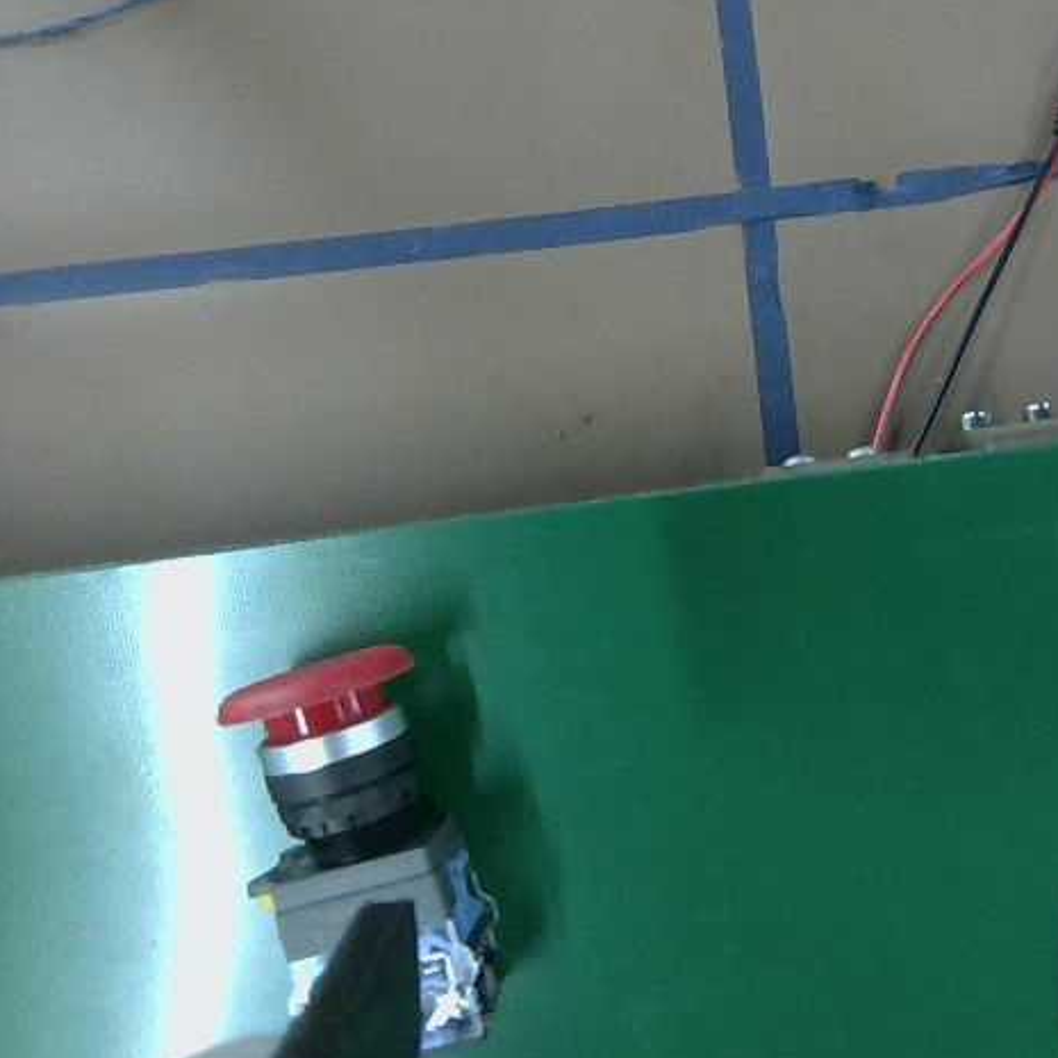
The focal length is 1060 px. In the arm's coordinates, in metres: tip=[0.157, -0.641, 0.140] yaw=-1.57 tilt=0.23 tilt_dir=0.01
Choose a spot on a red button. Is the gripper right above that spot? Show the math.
Red button: at (324, 697)
Spot straight below the gripper: (713, 842)
Error right in the image ≈ -0.080 m
Error up in the image ≈ 0.034 m
Image right, in the arm's axes = (cos(yaw), sin(yaw)) = (cos(-1.57), sin(-1.57)) = (0.001, -1.000)
Image up, in the arm's axes = (-sin(yaw), cos(yaw)) = (1.000, 0.001)
Move = error right × image right + error up × image up = -0.080 × (0.001, -1.000) + 0.034 × (1.000, 0.001) = (0.034, 0.080) m
Goal = tip + move = (0.157, -0.641) + (0.034, 0.080) = (0.191, -0.561) m
Length of the move = √(0.034² + 0.080²) = 0.087 m
Lined up (within 0.02 m)? 0.087 ≥ 0.02, so no
